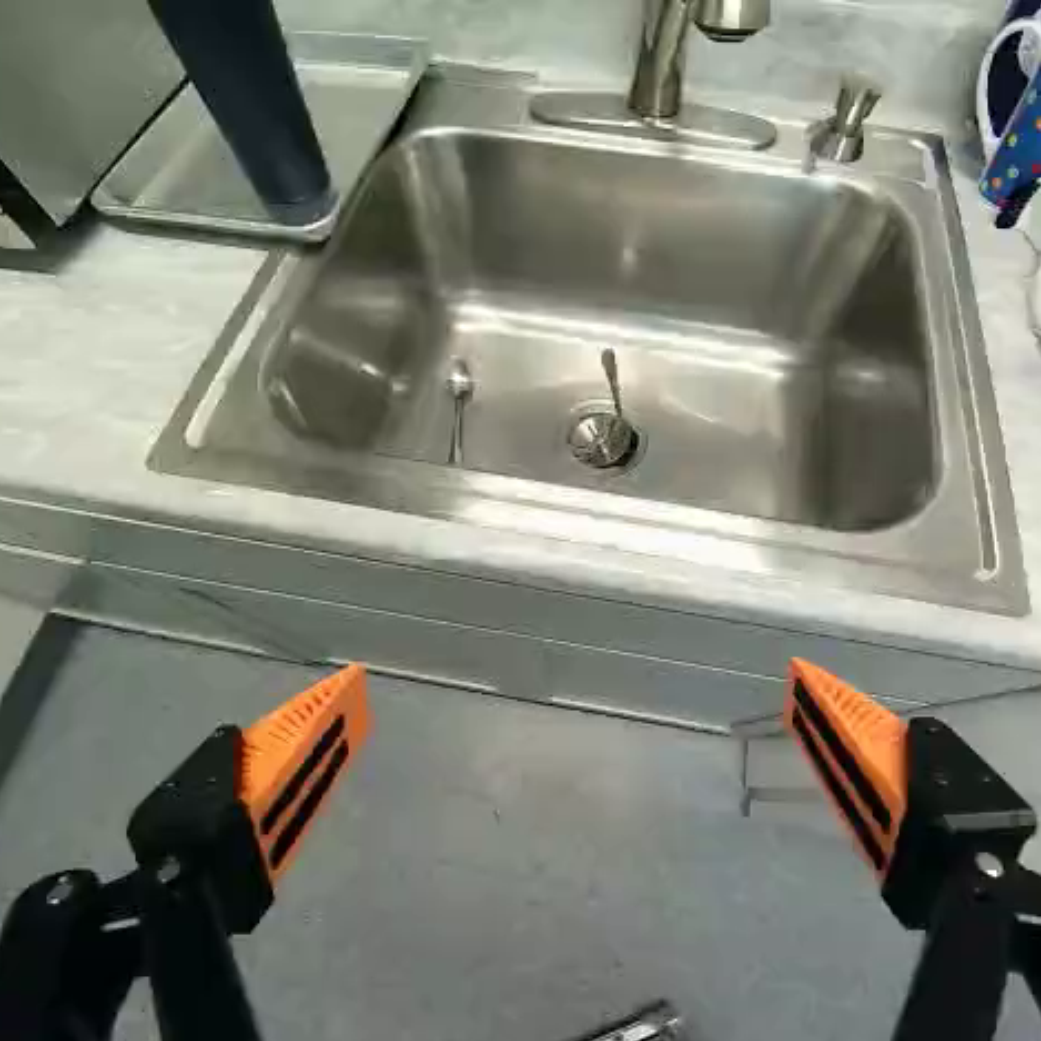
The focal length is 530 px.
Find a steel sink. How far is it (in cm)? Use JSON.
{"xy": [817, 378], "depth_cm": 65.3}
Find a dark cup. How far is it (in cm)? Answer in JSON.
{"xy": [245, 100], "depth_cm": 41.9}
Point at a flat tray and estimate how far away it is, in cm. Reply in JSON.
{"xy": [367, 109], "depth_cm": 56.4}
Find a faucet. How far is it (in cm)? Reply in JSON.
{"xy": [660, 63], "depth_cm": 49.1}
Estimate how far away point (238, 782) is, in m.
0.119
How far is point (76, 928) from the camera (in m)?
0.095
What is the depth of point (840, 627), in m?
0.368
